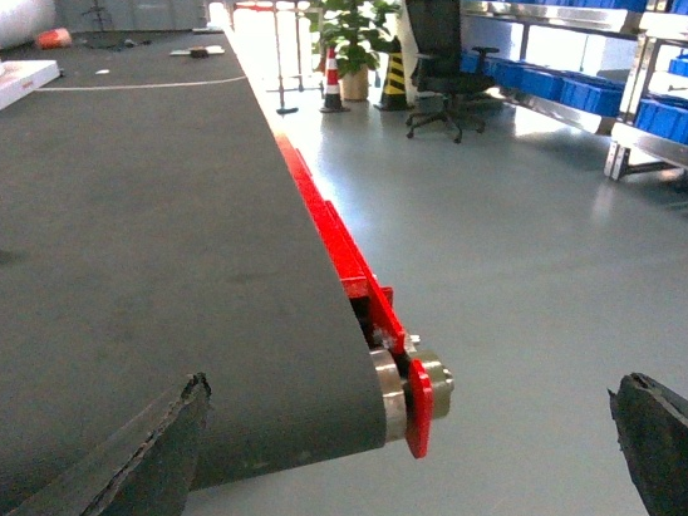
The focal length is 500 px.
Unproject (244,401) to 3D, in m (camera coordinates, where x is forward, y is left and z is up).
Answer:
(0.404, 0.080, -0.116)

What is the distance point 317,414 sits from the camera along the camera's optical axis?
412 millimetres

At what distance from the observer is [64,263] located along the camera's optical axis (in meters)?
0.59

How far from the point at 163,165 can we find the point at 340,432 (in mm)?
654

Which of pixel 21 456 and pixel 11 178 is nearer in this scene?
pixel 21 456

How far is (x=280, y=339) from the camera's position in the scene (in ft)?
1.53

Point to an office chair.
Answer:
(436, 50)

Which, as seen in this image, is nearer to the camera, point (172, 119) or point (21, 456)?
point (21, 456)

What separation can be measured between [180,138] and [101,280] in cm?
54.9

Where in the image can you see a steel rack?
(655,151)

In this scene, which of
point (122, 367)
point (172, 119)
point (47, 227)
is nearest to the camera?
point (122, 367)

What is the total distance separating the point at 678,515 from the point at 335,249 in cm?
55.2

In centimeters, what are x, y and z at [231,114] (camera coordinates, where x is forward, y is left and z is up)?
(120.4, 26.4, 33.6)

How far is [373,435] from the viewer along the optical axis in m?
0.43

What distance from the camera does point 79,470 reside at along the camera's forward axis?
2.84 inches

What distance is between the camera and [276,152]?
3.149 feet

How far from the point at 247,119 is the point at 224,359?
0.83 meters

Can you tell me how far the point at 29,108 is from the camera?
1261 mm

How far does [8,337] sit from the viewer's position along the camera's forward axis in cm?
47.2
